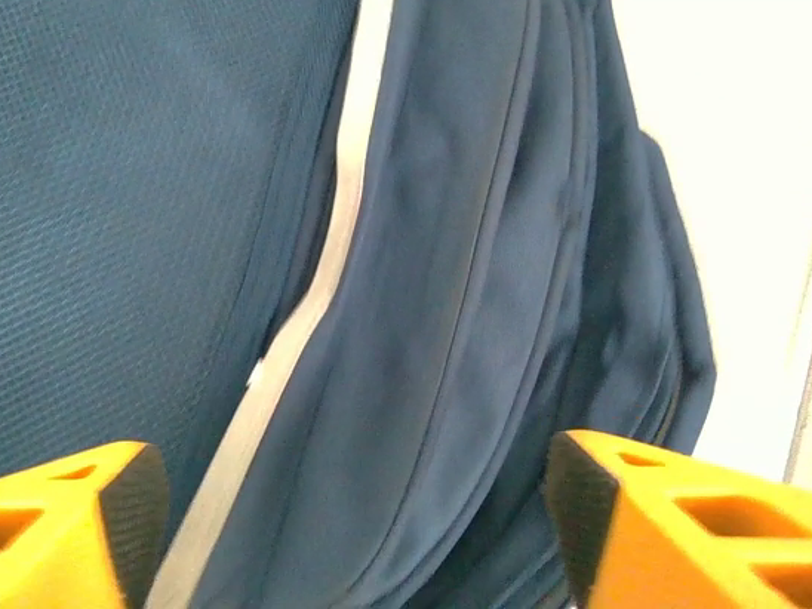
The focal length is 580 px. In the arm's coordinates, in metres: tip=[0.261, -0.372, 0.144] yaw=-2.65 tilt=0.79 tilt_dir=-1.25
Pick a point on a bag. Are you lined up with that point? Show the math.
Bag: at (168, 182)
Where the gripper would land if lowered vertically: (314, 453)
Error right in the picture ≈ -0.041 m
Error up in the picture ≈ 0.070 m
Picture right, in the arm's axes = (cos(yaw), sin(yaw)) = (cos(-2.65), sin(-2.65)) = (-0.882, -0.472)
Picture up, in the arm's axes = (-sin(yaw), cos(yaw)) = (0.472, -0.882)
Move = error right × picture right + error up × picture up = -0.041 × (-0.882, -0.472) + 0.070 × (0.472, -0.882) = (0.069, -0.042) m
Goal = tip + move = (0.261, -0.372) + (0.069, -0.042) = (0.330, -0.414) m
Length of the move = √(0.069² + (-0.042)²) = 0.081 m
Lined up (within 0.02 m)? 0.081 ≥ 0.02, so no
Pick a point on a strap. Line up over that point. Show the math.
Strap: at (197, 535)
Where the gripper would land if lowered vertically: (314, 453)
Error right in the picture ≈ -0.026 m
Error up in the picture ≈ -0.018 m
Picture right, in the arm's axes = (cos(yaw), sin(yaw)) = (cos(-2.65), sin(-2.65)) = (-0.882, -0.472)
Picture up, in the arm's axes = (-sin(yaw), cos(yaw)) = (0.472, -0.882)
Move = error right × picture right + error up × picture up = -0.026 × (-0.882, -0.472) + (-0.018) × (0.472, -0.882) = (0.014, 0.028) m
Goal = tip + move = (0.261, -0.372) + (0.014, 0.028) = (0.275, -0.344) m
Length of the move = √(0.014² + 0.028²) = 0.031 m
Lined up before the move (within 0.02 m)? 0.031 ≥ 0.02, so no
